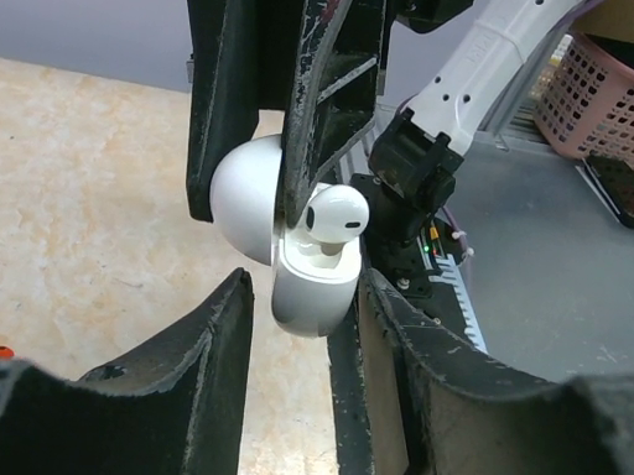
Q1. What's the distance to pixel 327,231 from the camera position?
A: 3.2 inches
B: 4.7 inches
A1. B

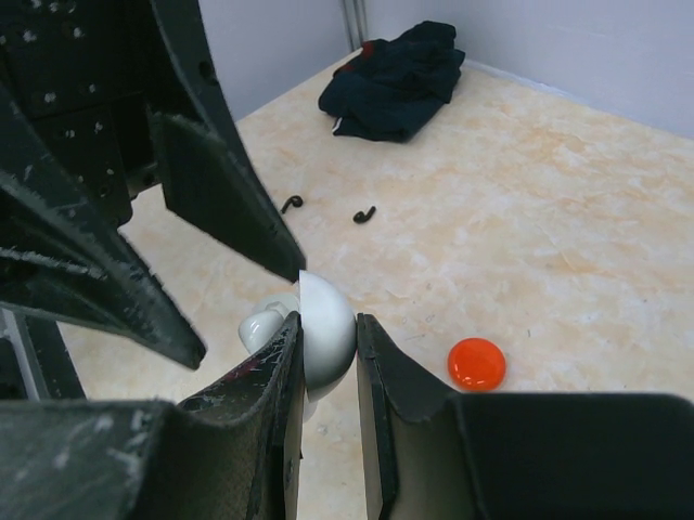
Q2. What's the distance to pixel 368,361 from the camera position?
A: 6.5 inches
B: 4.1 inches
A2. B

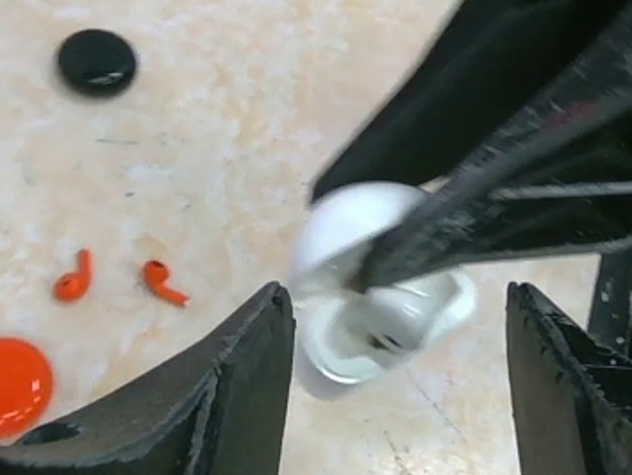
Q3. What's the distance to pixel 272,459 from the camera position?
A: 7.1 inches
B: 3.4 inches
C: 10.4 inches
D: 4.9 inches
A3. D

